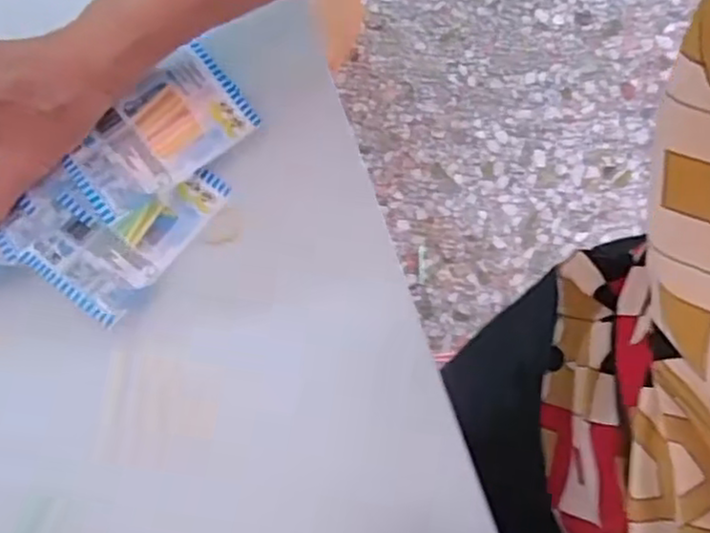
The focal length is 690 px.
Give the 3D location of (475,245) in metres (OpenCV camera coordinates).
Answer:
(0.185, -0.033, 1.058)

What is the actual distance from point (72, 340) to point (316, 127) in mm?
189

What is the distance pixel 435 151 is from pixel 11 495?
830 mm

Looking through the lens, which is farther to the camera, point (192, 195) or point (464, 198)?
point (464, 198)

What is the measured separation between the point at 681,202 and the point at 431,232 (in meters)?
0.82

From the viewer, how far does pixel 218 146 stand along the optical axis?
385mm

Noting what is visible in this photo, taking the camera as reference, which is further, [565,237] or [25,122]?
[565,237]

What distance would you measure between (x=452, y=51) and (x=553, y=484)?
832 mm

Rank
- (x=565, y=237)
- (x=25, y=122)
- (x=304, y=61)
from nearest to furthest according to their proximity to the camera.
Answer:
(x=25, y=122) < (x=304, y=61) < (x=565, y=237)

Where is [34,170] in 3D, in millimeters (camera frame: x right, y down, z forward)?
(-168, -50, 362)

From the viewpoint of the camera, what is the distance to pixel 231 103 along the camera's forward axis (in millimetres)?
391

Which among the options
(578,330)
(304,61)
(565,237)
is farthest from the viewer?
(565,237)

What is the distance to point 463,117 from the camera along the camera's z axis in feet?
3.59

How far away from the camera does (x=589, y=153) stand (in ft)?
3.53

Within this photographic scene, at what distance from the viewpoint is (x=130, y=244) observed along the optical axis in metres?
0.38

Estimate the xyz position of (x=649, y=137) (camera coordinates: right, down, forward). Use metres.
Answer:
(0.453, -0.199, 1.062)

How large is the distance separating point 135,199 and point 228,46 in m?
0.11

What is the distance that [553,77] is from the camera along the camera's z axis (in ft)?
3.62

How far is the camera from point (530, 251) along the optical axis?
41.20 inches

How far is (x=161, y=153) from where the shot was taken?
1.231 feet

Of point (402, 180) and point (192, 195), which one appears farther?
point (402, 180)

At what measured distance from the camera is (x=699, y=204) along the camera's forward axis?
23.6 cm

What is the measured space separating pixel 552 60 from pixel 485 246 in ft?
1.07
